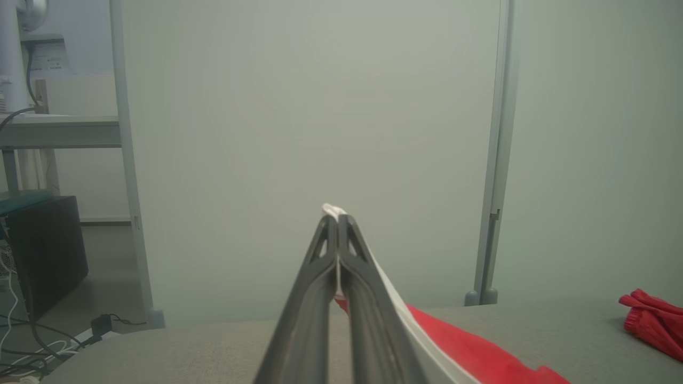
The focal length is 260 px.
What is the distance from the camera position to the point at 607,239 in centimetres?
82.0

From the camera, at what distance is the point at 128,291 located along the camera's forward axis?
1311 mm

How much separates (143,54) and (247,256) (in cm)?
54.9

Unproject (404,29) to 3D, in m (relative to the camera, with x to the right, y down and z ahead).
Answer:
(0.162, -0.442, 0.647)

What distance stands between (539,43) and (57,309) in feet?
6.829

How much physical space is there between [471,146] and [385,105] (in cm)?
27.2

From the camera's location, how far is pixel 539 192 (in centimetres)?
77.5

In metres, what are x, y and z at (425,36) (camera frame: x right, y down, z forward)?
(0.217, -0.430, 0.655)

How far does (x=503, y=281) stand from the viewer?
2.708ft

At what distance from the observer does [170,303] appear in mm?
714

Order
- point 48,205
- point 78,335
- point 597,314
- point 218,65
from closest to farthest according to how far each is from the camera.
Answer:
1. point 597,314
2. point 218,65
3. point 78,335
4. point 48,205

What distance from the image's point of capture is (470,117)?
713mm

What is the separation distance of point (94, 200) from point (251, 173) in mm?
2730

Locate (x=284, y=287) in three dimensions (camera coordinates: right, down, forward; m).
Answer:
(-0.157, 0.235, 0.738)

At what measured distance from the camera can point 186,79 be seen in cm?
61.3

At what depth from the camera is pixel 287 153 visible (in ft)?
2.211

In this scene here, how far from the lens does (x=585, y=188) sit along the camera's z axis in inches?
30.73

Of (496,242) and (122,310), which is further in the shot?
(122,310)

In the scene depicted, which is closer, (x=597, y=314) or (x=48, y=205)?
(x=597, y=314)

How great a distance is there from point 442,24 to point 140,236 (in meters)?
0.951

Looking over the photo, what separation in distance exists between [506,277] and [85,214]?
334.8 centimetres

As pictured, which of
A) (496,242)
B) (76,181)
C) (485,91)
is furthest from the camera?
(76,181)

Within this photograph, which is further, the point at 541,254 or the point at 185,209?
the point at 541,254
